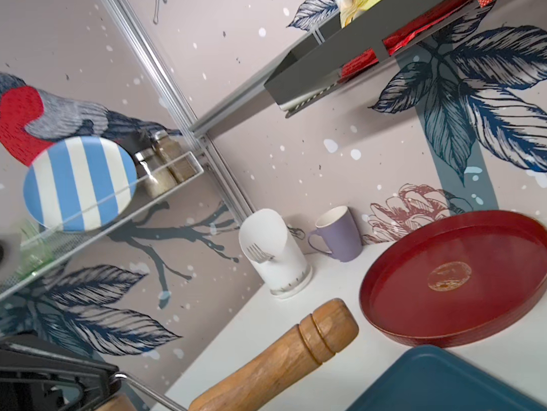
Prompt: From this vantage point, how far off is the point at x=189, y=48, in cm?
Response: ~84 centimetres

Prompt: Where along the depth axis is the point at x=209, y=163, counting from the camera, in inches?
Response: ~37 inches

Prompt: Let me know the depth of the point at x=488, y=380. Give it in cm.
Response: ~33 centimetres

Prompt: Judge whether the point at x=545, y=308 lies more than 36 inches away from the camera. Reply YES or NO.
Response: NO

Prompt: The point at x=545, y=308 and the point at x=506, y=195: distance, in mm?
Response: ~239 millimetres

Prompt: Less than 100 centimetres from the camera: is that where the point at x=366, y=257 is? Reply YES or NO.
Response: YES

